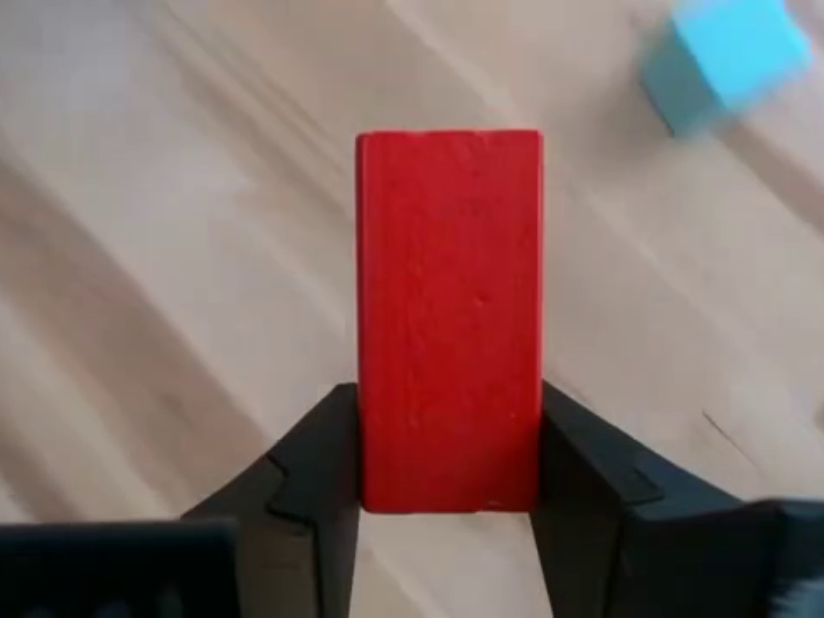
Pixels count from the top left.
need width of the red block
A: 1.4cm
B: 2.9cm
B
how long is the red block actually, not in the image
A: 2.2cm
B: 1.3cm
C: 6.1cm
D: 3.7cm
C
